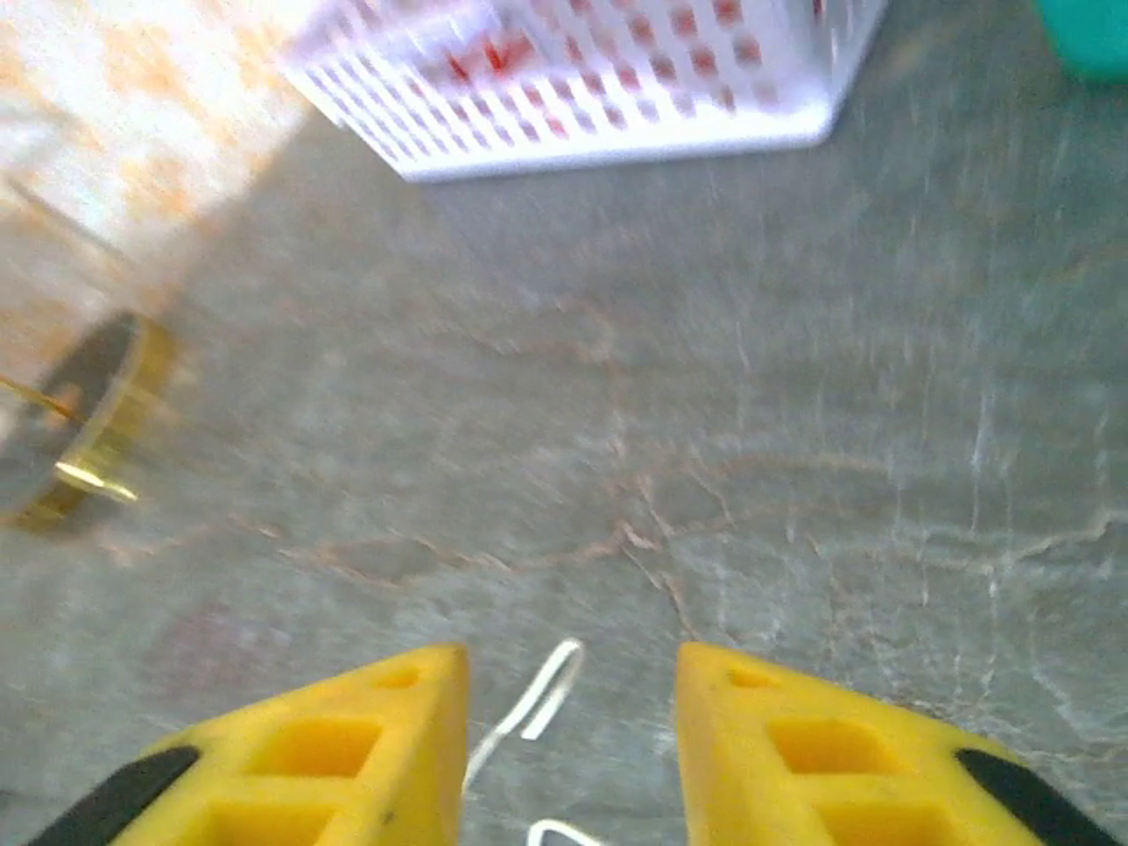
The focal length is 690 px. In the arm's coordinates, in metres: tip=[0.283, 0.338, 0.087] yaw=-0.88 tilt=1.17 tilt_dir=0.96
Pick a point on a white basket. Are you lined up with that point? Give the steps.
White basket: pixel (464, 89)
Going straight down, the gripper lands at: (756, 760)
Offset right in the image ≈ -0.059 m
Offset up in the image ≈ 0.235 m
Image right, in the arm's axes = (cos(yaw), sin(yaw)) = (cos(-0.88), sin(-0.88)) = (0.637, -0.771)
Image up, in the arm's axes = (-sin(yaw), cos(yaw)) = (0.771, 0.637)
Move = offset right · image right + offset up · image up = -0.059 · (0.637, -0.771) + 0.235 · (0.771, 0.637) = (0.144, 0.195) m
Goal = tip + move = (0.283, 0.338) + (0.144, 0.195) = (0.427, 0.533) m
Length of the move = √(0.144² + 0.195²) = 0.242 m
Lined up (within 0.02 m)? 0.242 ≥ 0.02, so no
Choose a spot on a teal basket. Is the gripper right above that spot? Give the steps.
Teal basket: pixel (1086, 27)
Going straight down, the gripper lands at: (756, 760)
Offset right in the image ≈ 0.115 m
Offset up in the image ≈ 0.144 m
Image right, in the arm's axes = (cos(yaw), sin(yaw)) = (cos(-0.88), sin(-0.88)) = (0.637, -0.771)
Image up, in the arm's axes = (-sin(yaw), cos(yaw)) = (0.771, 0.637)
Move = offset right · image right + offset up · image up = 0.115 · (0.637, -0.771) + 0.144 · (0.771, 0.637) = (0.184, 0.003) m
Goal = tip + move = (0.283, 0.338) + (0.184, 0.003) = (0.467, 0.341) m
Length of the move = √(0.184² + 0.003²) = 0.184 m
Lined up (within 0.02 m)? 0.184 ≥ 0.02, so no
